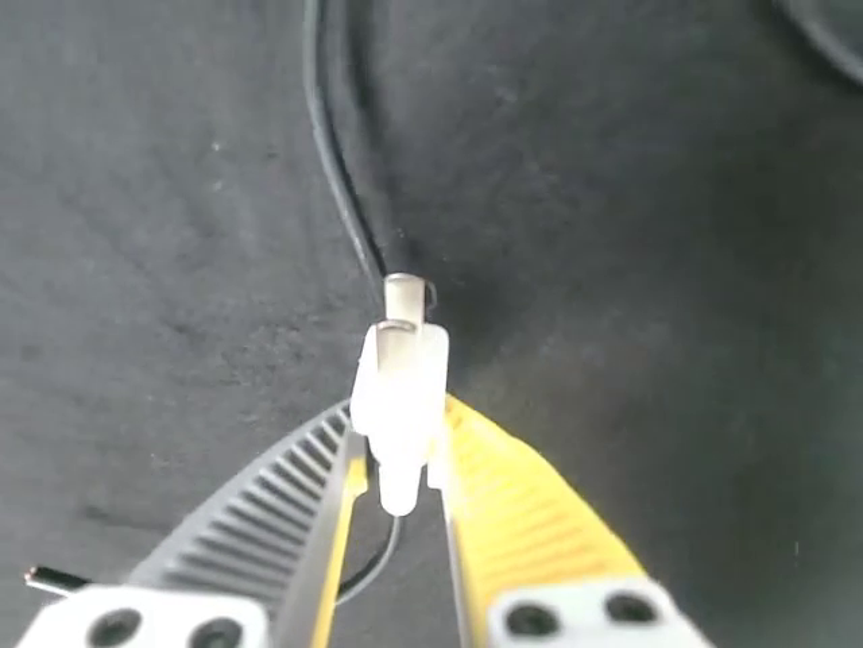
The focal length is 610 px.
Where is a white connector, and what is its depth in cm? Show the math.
Location: (399, 388)
Edge pixels: (354, 392), (444, 397)
Span in pixels = √((444 − 354)² + (397 − 392)²) = 90 px
Physical span ≈ 1.7 cm
Distance from the camera = focal length × physical span / span in pixels = 610 × 1.7 / 90 = 11.5 cm
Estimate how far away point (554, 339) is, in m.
0.13
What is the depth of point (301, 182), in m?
0.11
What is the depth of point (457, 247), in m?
0.12
